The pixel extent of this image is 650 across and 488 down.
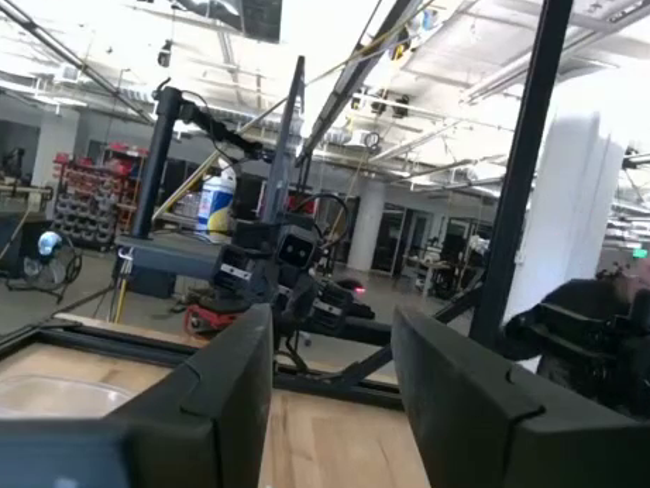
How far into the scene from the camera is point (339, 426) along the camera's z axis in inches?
27.07

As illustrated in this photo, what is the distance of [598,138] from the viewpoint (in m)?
3.46

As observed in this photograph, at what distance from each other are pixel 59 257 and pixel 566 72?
428.0cm

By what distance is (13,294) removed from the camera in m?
3.22

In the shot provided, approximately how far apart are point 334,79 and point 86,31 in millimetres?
2660

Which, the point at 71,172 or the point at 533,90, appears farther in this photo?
the point at 71,172

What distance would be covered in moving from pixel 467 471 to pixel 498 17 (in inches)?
144.48

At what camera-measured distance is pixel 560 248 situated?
3.58 meters

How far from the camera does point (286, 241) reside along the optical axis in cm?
55.8

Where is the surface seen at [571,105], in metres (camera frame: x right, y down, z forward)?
(1.863, -1.053, 3.579)

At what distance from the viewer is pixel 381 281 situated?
196.68 inches

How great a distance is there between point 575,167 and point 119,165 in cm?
418.3

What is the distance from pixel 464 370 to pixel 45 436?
0.197 feet

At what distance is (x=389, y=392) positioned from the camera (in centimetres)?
84.1

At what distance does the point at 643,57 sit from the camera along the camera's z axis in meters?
3.32

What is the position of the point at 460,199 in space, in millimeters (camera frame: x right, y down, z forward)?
(1489, -491, 5180)

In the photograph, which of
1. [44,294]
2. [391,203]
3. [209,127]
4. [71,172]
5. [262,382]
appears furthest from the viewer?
[391,203]

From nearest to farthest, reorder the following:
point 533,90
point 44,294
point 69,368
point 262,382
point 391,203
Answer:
point 262,382, point 69,368, point 533,90, point 44,294, point 391,203

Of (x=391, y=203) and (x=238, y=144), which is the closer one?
(x=238, y=144)

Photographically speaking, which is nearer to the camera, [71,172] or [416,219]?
[71,172]

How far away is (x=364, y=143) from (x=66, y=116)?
323.5 cm

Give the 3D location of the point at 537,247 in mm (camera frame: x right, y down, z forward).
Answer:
(1674, 29, 3721)

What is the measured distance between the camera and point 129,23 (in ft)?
14.32
